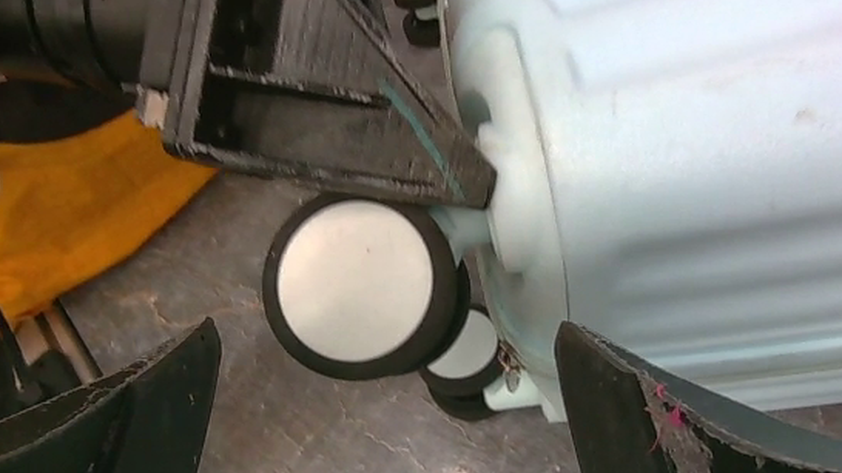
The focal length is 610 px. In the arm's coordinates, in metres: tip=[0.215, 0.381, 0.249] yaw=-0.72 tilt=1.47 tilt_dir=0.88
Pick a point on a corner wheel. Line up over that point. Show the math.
Corner wheel: pixel (355, 282)
Spot straight below the gripper: (407, 368)
Offset right in the image ~ -0.011 m
Offset up in the image ~ 0.022 m
Image right, in the arm's axes = (cos(yaw), sin(yaw)) = (cos(-0.72), sin(-0.72)) = (0.752, -0.659)
Image up, in the arm's axes = (-sin(yaw), cos(yaw)) = (0.659, 0.752)
Move = offset right * image right + offset up * image up = -0.011 * (0.752, -0.659) + 0.022 * (0.659, 0.752) = (0.006, 0.024) m
New position = tip + move = (0.215, 0.381) + (0.006, 0.024) = (0.221, 0.405) m
Length of the move = sqrt(0.006**2 + 0.024**2) = 0.025 m
Lined up before moving (within 0.02 m)? 0.025 >= 0.02, so no
